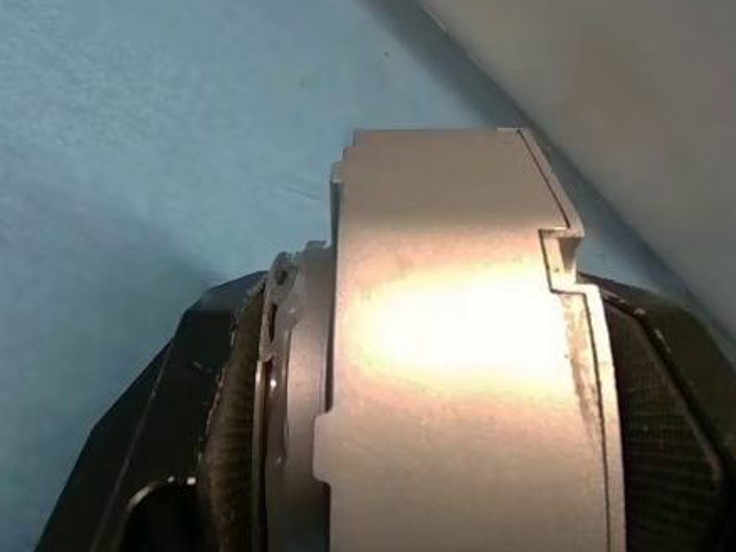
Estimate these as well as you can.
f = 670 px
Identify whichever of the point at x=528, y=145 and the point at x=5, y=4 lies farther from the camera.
The point at x=5, y=4
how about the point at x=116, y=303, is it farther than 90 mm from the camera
Yes
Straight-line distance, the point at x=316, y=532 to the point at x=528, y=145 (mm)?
61 mm
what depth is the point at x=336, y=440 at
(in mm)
67 mm
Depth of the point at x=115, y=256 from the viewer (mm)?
125 mm
